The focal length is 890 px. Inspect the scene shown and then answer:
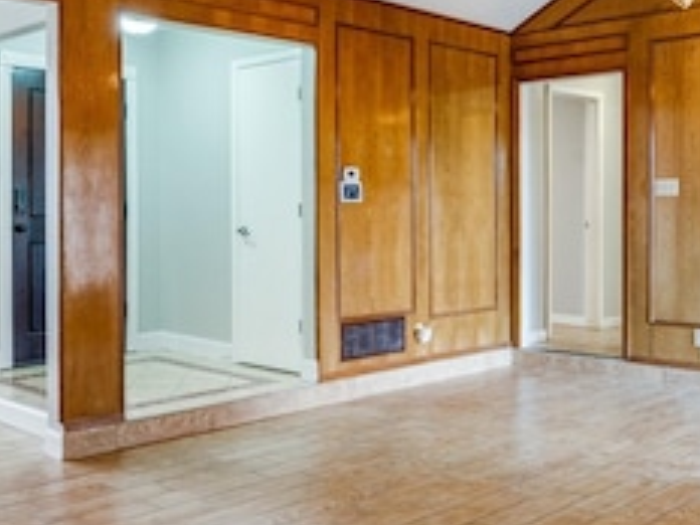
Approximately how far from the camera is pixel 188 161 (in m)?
7.27

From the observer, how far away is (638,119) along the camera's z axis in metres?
6.69

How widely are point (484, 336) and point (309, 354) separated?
1855mm

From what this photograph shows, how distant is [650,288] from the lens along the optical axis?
265 inches

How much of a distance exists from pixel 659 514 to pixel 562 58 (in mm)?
4147

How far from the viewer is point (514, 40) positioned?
733 centimetres

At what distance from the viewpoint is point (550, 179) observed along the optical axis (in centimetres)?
804

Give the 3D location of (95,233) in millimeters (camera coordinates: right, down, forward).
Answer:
(-1374, -162, 4641)

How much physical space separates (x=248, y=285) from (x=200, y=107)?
1567 millimetres

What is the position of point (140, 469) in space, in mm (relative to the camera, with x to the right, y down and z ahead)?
(-1053, 1008, 4415)

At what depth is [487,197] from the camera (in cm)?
716

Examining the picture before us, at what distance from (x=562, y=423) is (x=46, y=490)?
3.01m

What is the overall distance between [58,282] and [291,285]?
214 centimetres

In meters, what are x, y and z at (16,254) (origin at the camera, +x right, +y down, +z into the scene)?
(-2.56, -0.07, 6.59)

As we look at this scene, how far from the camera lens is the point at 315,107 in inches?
229

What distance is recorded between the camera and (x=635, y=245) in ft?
22.3

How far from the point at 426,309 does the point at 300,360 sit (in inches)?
42.0

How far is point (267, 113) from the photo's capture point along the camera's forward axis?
6533 mm
